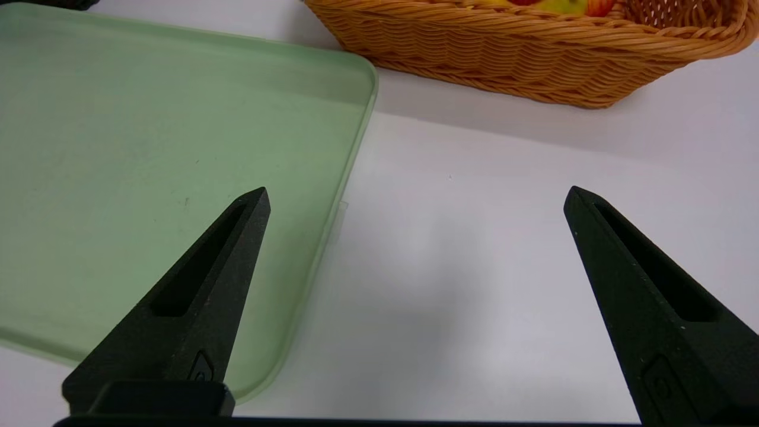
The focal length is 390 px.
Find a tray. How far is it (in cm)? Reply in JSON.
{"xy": [164, 117], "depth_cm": 30.6}
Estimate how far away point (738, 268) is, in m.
0.24
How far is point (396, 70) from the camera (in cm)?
32.1
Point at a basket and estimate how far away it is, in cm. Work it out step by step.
Pixel: (520, 51)
Endpoints: (357, 53), (733, 53)
Apparent span = 733 − 357 = 376 px
Physical span ≈ 24.0 cm
Distance = focal length × physical span / apparent span = 390 × 24.0 / 376 = 24.9 cm
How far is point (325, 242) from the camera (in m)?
0.25
